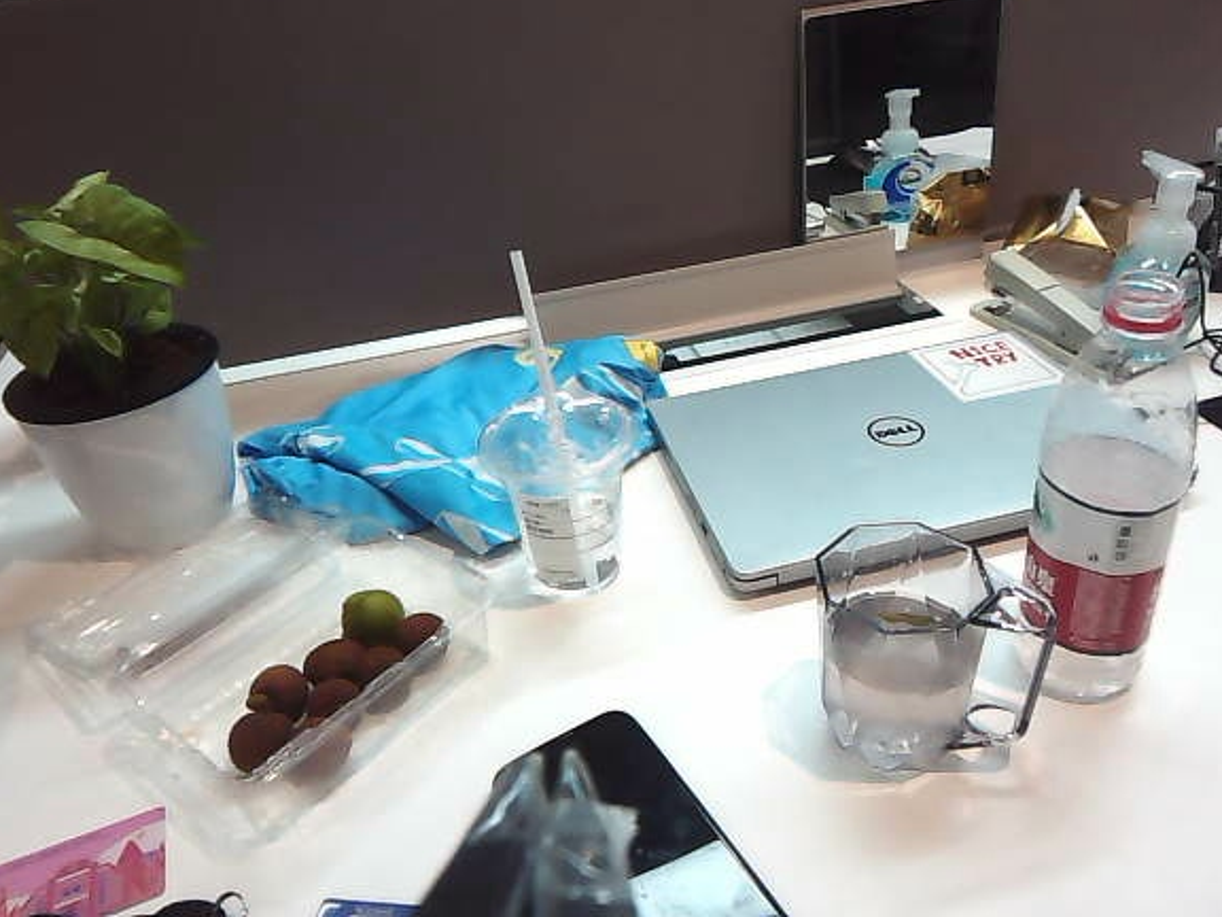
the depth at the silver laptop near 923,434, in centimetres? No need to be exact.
approximately 70 cm
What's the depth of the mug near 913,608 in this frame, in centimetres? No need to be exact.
approximately 49 cm
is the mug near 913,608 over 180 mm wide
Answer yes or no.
no
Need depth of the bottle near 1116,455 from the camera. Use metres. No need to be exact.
approximately 0.43 m
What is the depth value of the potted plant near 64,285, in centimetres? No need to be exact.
approximately 58 cm
